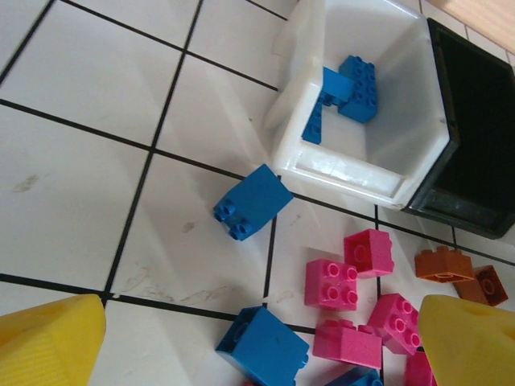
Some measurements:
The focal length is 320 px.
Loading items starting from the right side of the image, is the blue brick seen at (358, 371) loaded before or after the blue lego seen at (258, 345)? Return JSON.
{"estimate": "before"}
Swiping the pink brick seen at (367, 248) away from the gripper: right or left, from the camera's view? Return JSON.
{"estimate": "right"}
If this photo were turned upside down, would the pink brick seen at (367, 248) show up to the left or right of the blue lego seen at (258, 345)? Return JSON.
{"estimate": "left"}
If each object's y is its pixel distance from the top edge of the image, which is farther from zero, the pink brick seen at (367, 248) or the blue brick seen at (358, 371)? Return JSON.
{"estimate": "the blue brick"}
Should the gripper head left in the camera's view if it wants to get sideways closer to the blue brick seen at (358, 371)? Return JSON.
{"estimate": "no"}
